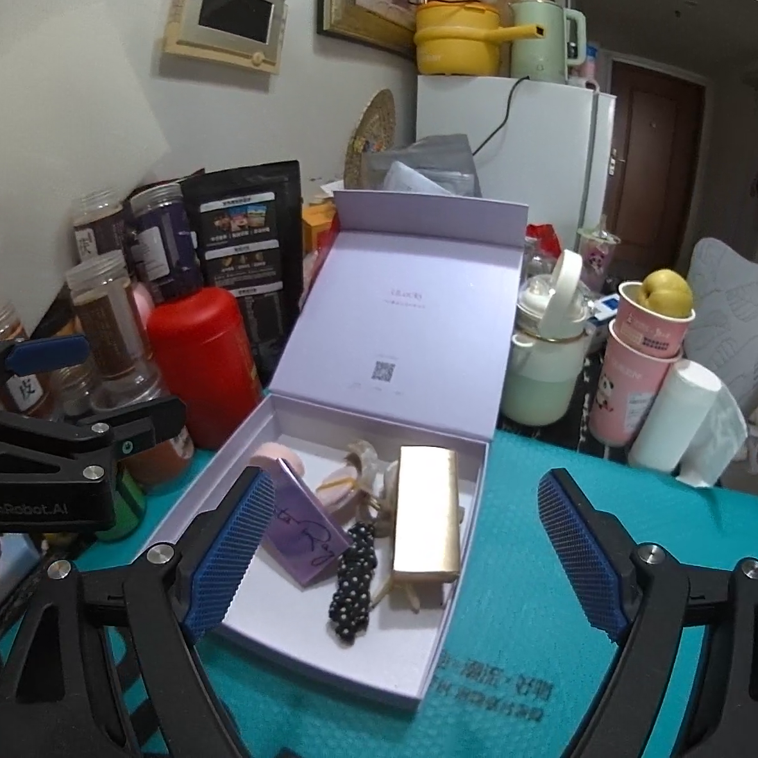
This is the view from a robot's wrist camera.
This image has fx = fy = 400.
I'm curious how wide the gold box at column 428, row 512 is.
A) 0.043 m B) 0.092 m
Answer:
A
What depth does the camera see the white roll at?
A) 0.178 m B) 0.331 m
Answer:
B
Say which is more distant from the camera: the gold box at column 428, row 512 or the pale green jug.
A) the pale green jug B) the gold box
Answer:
A
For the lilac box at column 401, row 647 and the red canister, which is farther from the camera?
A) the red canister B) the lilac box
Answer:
A
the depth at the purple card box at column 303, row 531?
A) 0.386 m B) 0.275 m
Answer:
B
